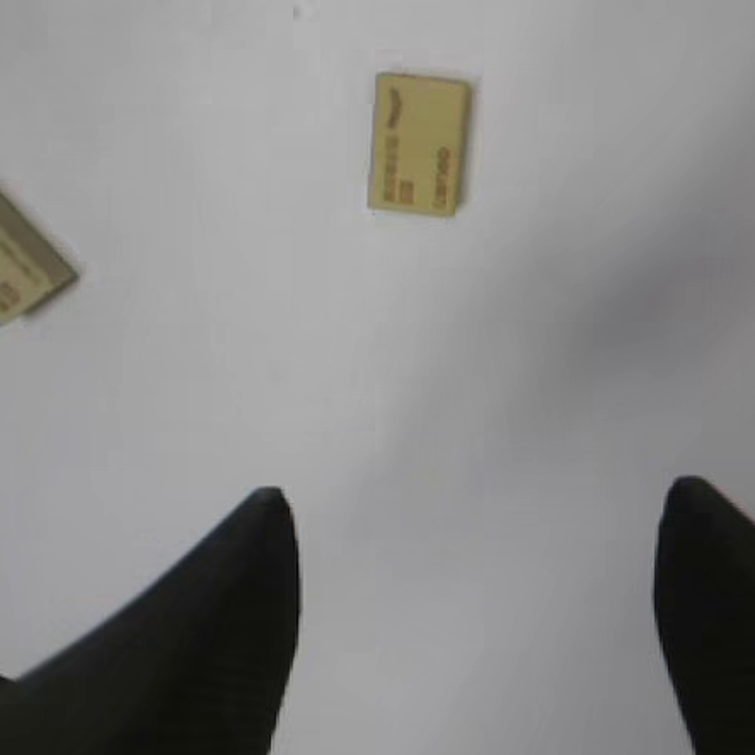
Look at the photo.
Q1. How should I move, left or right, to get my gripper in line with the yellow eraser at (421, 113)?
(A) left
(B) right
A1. (A) left

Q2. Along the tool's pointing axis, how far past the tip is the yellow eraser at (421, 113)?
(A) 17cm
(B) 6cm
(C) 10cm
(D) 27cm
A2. (C) 10cm

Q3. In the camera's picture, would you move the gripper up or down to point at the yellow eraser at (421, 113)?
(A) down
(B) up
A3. (B) up

